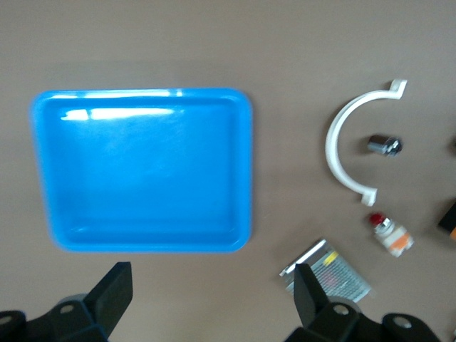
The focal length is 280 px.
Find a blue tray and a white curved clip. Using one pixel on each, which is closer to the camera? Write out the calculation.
Blue tray: at (146, 169), depth ≈ 46.2 cm
White curved clip: at (395, 92), depth ≈ 40.9 cm
Compare the depths: 40.9 < 46.2
Answer: white curved clip
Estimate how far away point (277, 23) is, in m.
0.410
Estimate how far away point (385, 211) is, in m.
0.480
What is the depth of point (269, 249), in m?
0.497
